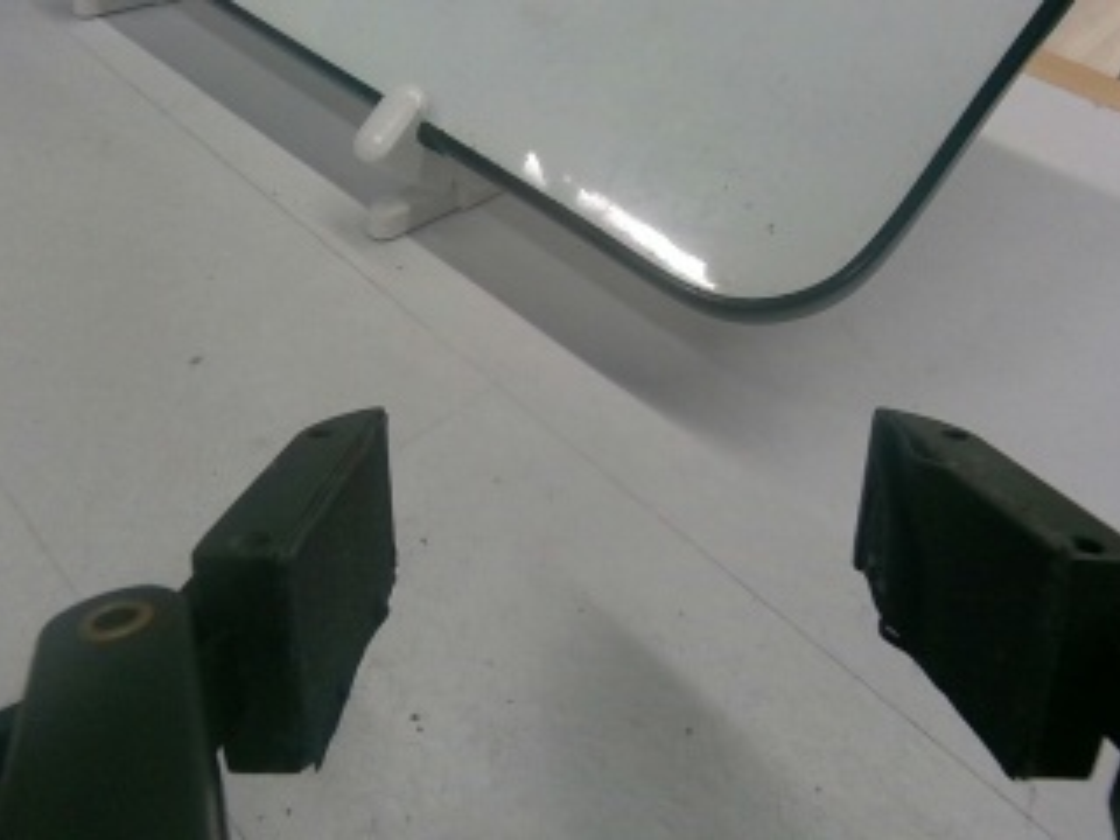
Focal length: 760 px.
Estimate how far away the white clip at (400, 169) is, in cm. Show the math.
Actual size ≈ 3.3 cm
Edges: (364, 122), (437, 216)
Size in the image = √((437 − 364)² + (216 − 122)²) = 119 px
Distance from the camera = focal length × actual size ÷ size in the image = 760 × 3.3 ÷ 119 = 21.1 cm
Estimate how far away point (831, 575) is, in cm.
15.6
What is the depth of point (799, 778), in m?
0.130
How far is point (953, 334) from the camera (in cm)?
21.1
